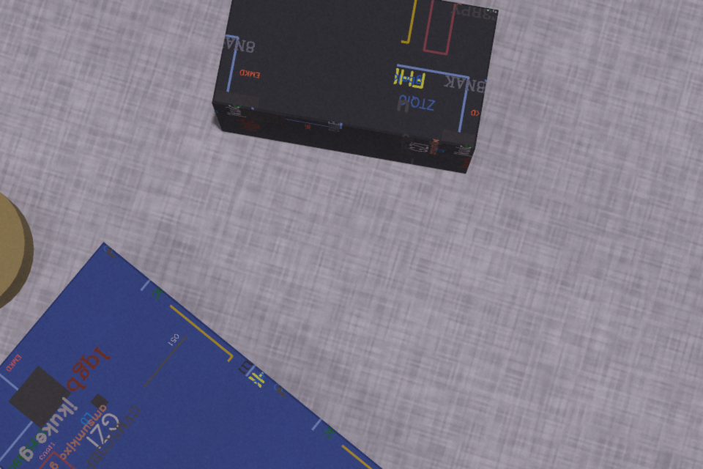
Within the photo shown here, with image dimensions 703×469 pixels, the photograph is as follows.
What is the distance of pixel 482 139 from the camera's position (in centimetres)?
66.6

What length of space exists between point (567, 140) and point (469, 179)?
0.043 metres

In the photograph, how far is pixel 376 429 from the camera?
64.8 centimetres

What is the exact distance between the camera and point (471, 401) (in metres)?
0.650

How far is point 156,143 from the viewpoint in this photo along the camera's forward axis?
2.183 ft

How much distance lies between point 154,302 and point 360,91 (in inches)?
4.39

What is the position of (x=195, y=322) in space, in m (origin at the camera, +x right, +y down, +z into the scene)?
(-0.059, 0.033, 0.616)

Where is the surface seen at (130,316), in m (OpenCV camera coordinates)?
(-0.084, 0.031, 0.616)

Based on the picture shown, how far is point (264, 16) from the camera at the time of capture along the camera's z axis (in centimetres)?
62.0

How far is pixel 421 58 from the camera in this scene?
617 mm

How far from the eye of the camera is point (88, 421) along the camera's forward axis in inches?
24.02

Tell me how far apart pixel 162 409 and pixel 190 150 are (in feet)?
0.374

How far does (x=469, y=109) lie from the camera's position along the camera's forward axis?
2.016ft

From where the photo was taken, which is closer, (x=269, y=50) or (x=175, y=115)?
(x=269, y=50)

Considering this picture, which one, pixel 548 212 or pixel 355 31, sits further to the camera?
pixel 548 212

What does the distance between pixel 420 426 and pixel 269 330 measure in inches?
2.82
